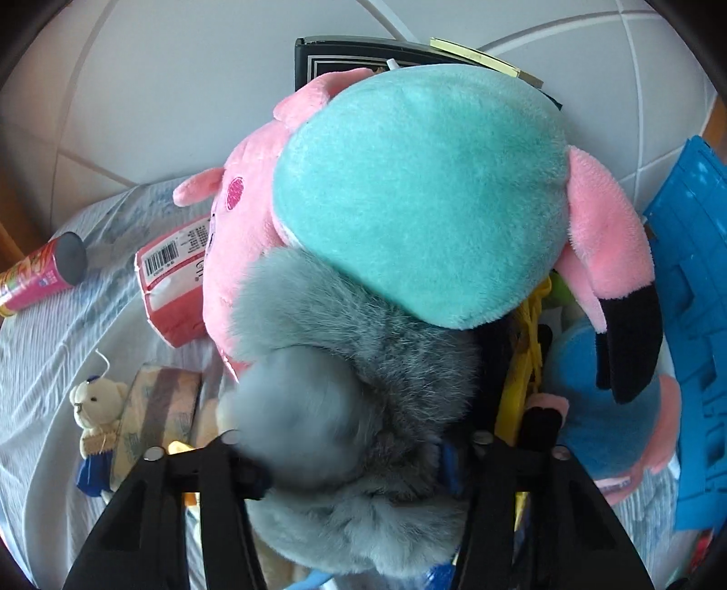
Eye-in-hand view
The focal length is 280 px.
Prompt: What distance separates the grey furry toy at (x=363, y=386) from the camera in cm?
Response: 7.4 cm

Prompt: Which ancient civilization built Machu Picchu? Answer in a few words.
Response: The Inca civilization

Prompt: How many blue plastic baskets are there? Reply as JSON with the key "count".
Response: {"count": 1}

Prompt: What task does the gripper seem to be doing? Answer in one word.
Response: Grasping

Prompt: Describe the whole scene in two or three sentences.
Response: A black gripper reaches toward a pile of soft toys and other objects lying on a light striped cloth. A fuzzy grey toy is between the jaws, with a pink and turquoise plush behind it. A blue plastic basket is on the right, and a pink tube-shaped container lies on the left.

